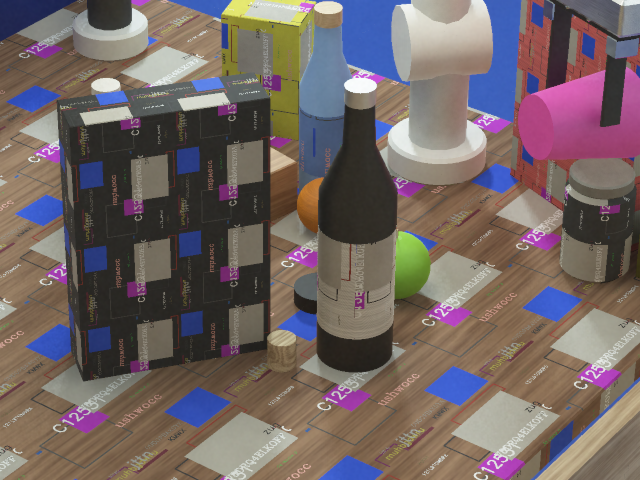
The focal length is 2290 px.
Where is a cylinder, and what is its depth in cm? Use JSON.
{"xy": [281, 351], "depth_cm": 224.5}
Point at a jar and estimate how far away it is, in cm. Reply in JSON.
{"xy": [598, 219], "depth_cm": 235.0}
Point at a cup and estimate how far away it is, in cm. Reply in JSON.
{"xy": [577, 121], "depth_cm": 203.8}
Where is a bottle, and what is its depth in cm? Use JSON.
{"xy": [322, 95], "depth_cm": 244.5}
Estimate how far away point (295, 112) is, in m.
2.626
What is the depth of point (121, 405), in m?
2.210
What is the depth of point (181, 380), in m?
2.246
